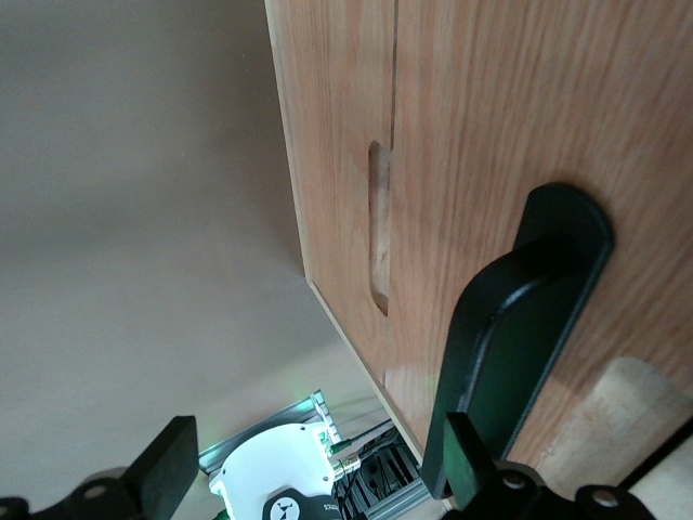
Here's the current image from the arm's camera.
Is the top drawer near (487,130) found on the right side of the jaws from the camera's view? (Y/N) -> Y
